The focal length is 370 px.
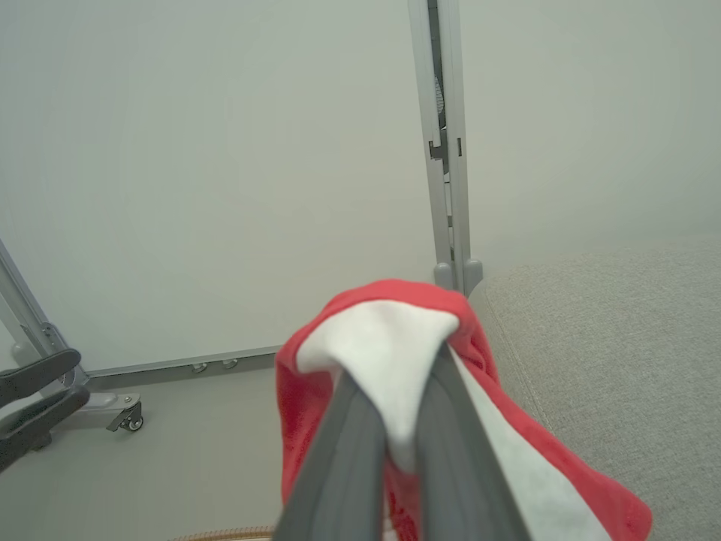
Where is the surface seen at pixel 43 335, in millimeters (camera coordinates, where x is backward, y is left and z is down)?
(-909, 759, 156)

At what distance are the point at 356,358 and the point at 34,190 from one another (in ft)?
3.26

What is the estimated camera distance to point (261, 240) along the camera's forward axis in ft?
2.67

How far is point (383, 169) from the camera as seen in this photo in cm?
74.0

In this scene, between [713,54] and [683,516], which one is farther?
[713,54]

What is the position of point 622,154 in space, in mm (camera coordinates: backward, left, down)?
(-693, -526, -233)

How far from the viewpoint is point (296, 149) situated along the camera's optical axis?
0.73 meters

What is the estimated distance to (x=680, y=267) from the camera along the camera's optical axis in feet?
1.30

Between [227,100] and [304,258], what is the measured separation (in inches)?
13.45

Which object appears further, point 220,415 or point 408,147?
point 220,415

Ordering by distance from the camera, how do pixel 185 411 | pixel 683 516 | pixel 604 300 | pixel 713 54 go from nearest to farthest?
pixel 683 516, pixel 604 300, pixel 713 54, pixel 185 411

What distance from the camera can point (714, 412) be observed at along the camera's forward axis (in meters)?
0.24

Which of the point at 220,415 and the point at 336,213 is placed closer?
the point at 336,213

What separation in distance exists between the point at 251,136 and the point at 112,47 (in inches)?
10.98

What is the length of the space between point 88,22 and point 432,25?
609mm

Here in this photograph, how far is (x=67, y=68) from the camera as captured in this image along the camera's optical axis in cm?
68.7

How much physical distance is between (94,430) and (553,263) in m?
1.06

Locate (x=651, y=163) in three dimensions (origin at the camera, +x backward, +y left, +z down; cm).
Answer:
(-69.7, -59.2, -21.8)

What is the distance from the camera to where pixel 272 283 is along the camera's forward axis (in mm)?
856

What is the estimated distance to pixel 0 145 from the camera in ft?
2.46

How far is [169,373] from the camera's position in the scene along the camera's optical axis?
3.414 ft

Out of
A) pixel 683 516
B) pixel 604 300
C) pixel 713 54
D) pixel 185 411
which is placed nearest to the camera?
pixel 683 516

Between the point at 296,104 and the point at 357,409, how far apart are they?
72.3cm
